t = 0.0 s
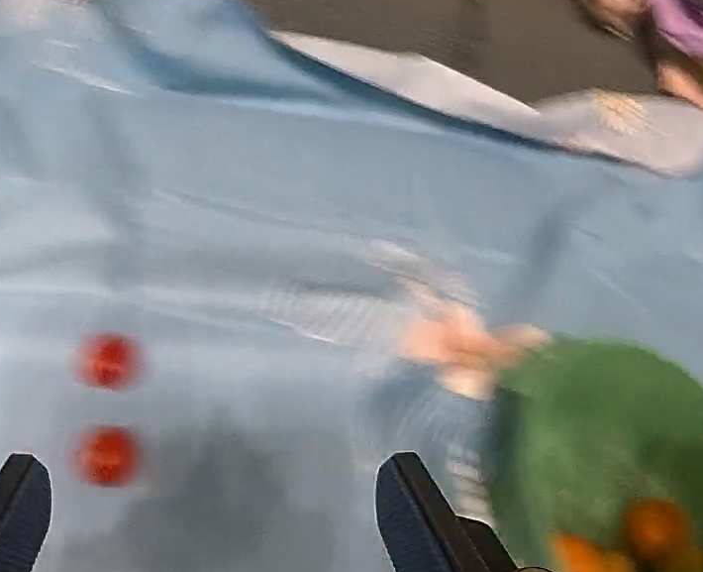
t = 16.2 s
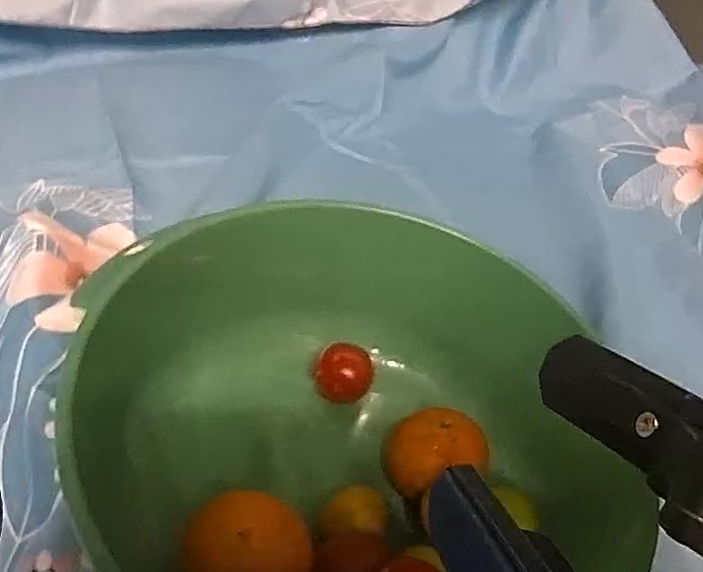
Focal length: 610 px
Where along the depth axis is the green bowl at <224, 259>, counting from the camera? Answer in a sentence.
I'd estimate 23.9 cm.

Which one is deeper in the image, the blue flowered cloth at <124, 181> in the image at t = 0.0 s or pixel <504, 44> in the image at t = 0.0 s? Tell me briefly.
Probably pixel <504, 44> in the image at t = 0.0 s.

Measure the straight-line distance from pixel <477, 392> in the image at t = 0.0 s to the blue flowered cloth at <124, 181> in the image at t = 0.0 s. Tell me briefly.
About 26.9 cm.

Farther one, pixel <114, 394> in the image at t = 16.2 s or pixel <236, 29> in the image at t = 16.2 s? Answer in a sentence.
Pixel <236, 29> in the image at t = 16.2 s is deeper.

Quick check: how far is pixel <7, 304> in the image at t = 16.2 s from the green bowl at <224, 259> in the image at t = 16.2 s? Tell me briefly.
Estimated: 10.4 cm.

